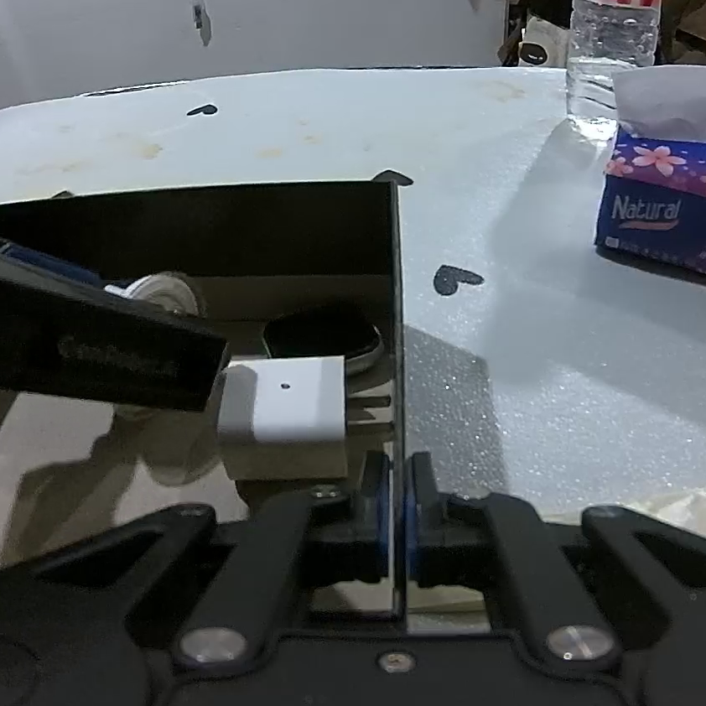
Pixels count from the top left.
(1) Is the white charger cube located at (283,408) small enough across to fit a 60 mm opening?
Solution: yes
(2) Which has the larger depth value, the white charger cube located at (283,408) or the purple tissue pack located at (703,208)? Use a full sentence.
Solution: In this photo, of the white charger cube located at (283,408) and the purple tissue pack located at (703,208), the more distant one is the purple tissue pack.
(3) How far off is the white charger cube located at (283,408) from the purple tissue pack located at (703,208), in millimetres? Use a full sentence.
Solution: Going straight from the purple tissue pack located at (703,208) to the white charger cube located at (283,408) covers 218 mm.
